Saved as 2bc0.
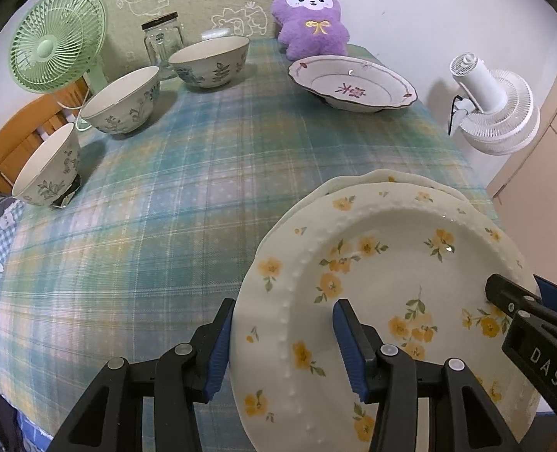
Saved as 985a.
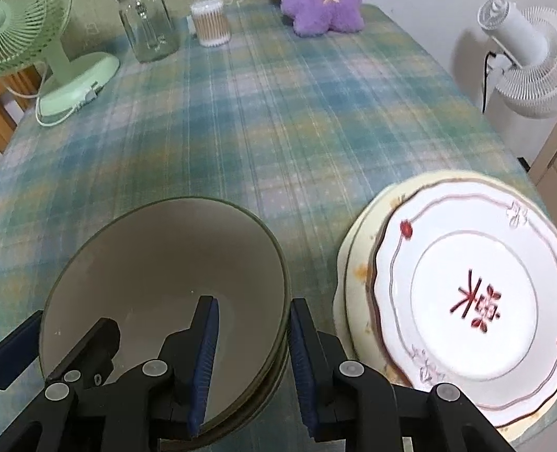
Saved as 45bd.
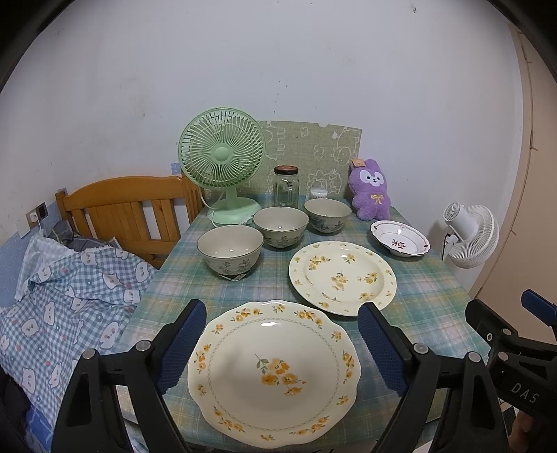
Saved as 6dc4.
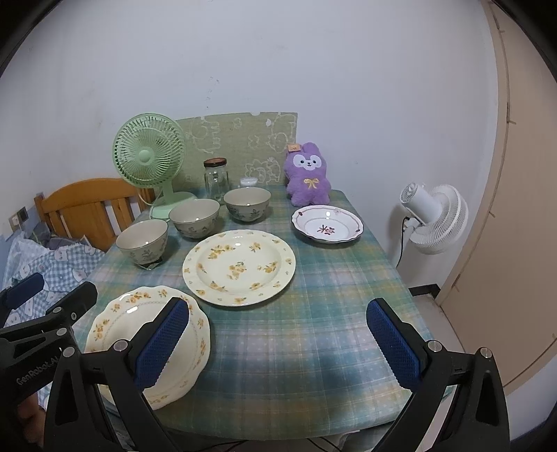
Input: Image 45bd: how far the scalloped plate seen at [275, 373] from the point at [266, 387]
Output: 0.9 in
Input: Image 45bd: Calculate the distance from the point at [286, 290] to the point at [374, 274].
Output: 7.1 in
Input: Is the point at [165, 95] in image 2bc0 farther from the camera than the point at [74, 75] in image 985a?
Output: Nope
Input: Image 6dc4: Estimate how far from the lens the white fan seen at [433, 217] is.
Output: 24.5 in
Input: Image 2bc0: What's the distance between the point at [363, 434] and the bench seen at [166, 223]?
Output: 8.3 in
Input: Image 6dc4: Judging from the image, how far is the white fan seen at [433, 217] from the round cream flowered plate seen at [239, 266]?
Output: 26.9 in
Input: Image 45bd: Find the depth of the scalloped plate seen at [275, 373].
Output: 9.7 in
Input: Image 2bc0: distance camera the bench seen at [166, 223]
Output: 7.6 in
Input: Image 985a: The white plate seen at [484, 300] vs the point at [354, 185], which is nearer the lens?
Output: The white plate seen at [484, 300]
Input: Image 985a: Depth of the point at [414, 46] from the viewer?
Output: 16.8 in
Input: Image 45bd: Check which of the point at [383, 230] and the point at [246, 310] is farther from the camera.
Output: The point at [383, 230]
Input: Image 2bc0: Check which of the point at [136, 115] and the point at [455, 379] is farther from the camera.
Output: The point at [136, 115]
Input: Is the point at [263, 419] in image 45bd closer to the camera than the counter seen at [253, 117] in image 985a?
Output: Yep
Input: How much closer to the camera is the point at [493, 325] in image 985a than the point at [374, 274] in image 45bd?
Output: 8.4 in
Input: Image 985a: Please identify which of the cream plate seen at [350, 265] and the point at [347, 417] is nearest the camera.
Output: The point at [347, 417]
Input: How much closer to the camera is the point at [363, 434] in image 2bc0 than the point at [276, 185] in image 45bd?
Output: 21.3 in
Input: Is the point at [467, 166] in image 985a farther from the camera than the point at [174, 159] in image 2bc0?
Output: Yep
